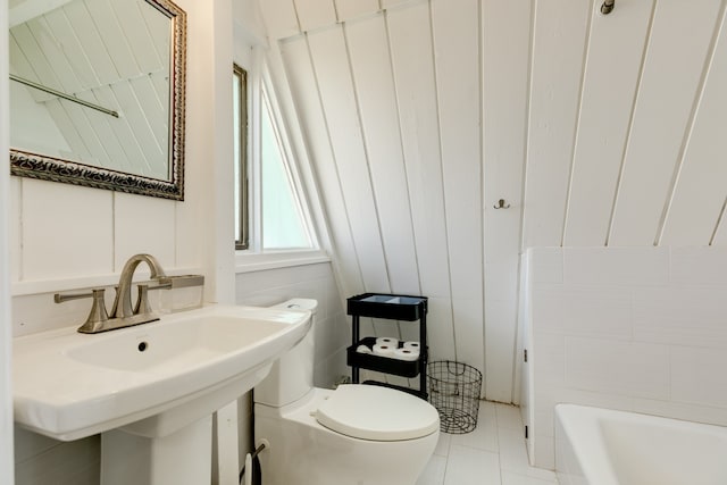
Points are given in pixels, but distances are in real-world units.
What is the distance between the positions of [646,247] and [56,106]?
6.97 feet

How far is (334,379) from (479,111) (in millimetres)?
1819

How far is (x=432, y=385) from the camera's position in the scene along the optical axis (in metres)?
2.13

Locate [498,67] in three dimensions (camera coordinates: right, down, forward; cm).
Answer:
(54, -70, 126)

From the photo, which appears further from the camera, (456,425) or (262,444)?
(456,425)

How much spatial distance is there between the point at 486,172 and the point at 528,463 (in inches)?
55.5

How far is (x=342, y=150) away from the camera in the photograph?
1.66m

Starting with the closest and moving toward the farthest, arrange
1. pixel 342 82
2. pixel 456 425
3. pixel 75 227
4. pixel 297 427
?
pixel 75 227 → pixel 297 427 → pixel 342 82 → pixel 456 425

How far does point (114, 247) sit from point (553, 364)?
70.3 inches

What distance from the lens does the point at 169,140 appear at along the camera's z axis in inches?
39.7

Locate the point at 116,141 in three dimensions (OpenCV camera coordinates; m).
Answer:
(-0.68, -0.28, 0.87)

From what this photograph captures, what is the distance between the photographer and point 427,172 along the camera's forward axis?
1581 mm

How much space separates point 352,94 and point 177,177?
33.9 inches

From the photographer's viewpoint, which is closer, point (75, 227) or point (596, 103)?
point (75, 227)

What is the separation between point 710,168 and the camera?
3.96 feet

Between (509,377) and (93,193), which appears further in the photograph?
(509,377)

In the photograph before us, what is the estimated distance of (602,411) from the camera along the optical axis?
4.59ft

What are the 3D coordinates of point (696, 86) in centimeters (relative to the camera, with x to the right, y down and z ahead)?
(117, -55, 111)

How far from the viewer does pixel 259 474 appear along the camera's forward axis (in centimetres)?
129

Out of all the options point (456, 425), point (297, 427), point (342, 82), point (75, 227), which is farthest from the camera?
point (456, 425)

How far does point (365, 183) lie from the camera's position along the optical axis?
67.8 inches

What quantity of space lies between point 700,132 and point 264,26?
1.81 m

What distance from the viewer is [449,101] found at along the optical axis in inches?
54.3
